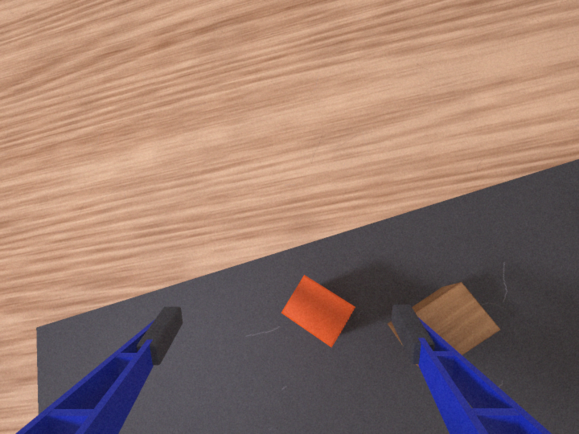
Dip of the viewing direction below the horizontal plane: 71 deg
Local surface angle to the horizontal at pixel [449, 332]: 0 deg
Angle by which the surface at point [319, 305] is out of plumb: 90 deg
